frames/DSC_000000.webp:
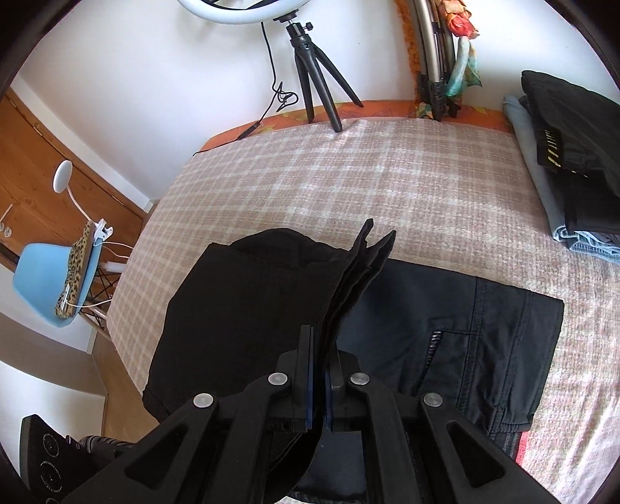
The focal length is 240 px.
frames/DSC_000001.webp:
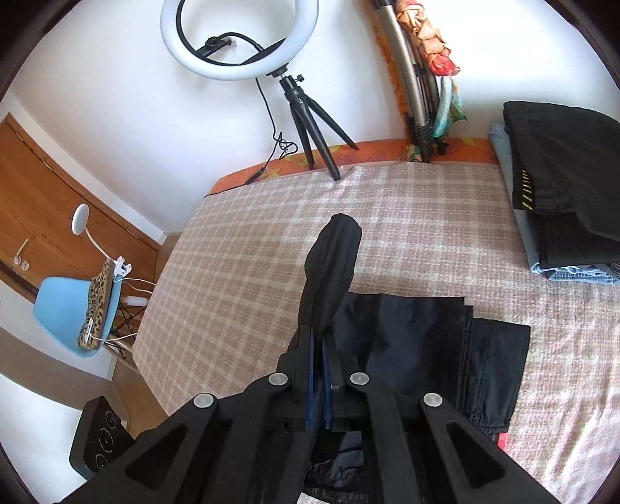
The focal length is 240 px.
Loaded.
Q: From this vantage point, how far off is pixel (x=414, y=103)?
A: 10.0 inches
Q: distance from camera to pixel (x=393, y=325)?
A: 9.1 inches
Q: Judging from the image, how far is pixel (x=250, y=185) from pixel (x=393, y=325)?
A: 18.9 inches
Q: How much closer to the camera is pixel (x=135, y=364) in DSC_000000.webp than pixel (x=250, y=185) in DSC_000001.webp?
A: 9.4 inches
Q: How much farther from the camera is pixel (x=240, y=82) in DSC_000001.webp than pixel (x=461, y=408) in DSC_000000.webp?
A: 9.5 inches
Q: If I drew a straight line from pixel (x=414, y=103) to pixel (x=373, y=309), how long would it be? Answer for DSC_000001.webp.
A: 11.3 inches
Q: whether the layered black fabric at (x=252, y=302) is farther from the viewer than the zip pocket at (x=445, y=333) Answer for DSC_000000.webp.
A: yes
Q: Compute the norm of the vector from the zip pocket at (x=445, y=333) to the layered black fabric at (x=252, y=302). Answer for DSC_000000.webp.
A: 7.3 inches
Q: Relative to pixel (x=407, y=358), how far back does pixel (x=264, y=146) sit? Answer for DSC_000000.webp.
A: 9.7 inches
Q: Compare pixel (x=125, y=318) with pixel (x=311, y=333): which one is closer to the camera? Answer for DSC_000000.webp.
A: pixel (x=311, y=333)
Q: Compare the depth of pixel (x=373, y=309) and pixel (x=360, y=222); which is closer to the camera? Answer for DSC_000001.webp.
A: pixel (x=373, y=309)
